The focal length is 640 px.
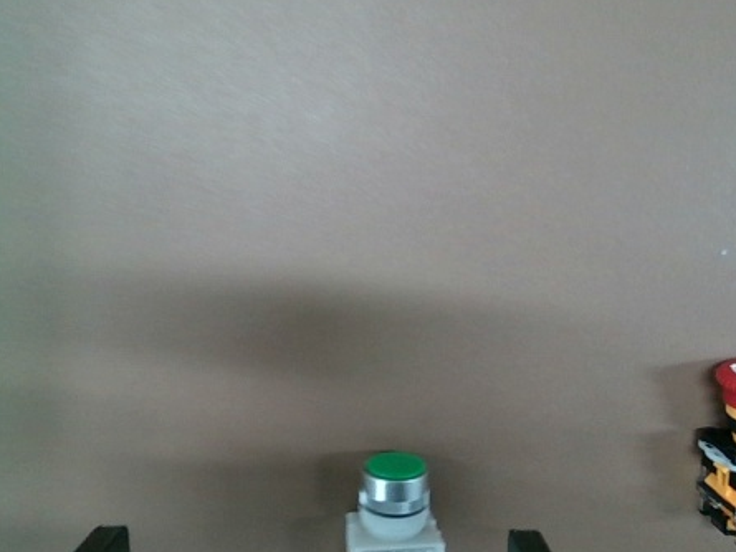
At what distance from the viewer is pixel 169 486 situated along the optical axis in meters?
0.260

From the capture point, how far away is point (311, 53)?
244mm

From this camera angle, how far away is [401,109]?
0.251 metres

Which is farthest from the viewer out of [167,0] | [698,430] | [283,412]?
[698,430]

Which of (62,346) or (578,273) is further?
(578,273)

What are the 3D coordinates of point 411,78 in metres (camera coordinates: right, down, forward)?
(0.016, -0.076, 0.249)

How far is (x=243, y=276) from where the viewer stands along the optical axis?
252 millimetres

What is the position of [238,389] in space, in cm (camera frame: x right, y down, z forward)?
(-5.2, 4.6, 25.8)

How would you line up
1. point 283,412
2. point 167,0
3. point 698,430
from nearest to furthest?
point 167,0 → point 283,412 → point 698,430

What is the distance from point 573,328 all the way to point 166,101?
18.6 cm

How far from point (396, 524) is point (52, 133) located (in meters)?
0.199

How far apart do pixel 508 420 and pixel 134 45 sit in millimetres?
210

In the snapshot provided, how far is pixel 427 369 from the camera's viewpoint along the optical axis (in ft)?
0.873

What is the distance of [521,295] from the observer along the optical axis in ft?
0.873

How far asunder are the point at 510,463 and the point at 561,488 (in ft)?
0.089

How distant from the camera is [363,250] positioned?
25.6cm

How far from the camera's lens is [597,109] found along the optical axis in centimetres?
25.9

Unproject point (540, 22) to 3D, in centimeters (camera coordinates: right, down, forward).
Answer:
(6.7, -9.8, 25.2)

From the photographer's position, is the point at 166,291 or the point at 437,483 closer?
the point at 166,291

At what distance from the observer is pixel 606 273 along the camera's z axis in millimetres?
269

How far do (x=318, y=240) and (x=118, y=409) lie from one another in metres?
0.105

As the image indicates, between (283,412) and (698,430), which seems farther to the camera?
(698,430)

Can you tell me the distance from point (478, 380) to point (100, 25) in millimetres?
201
